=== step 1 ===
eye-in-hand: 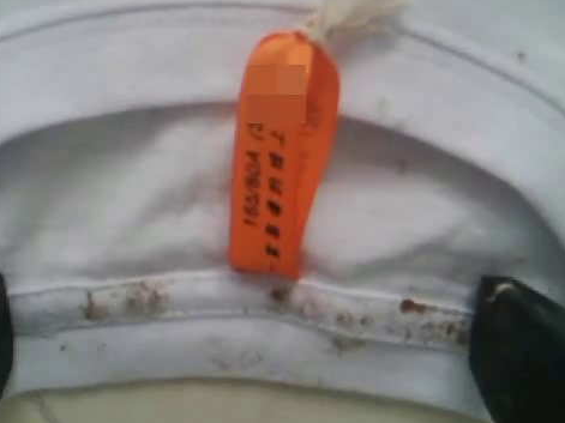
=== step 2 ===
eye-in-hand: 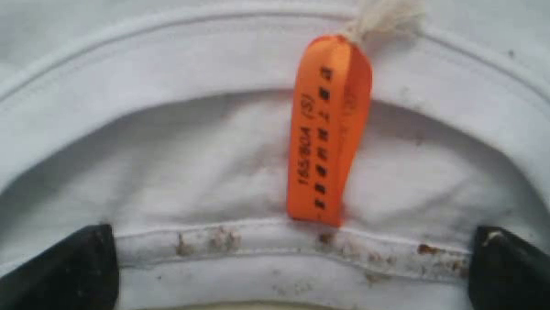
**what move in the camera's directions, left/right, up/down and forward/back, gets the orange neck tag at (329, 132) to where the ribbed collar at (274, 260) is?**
Left 0.014 m, down 0.035 m, forward 0.021 m

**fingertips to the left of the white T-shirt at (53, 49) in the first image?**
No

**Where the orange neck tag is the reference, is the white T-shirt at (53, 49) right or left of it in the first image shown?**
Left

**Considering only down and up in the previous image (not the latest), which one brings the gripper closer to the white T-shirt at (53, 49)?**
Up

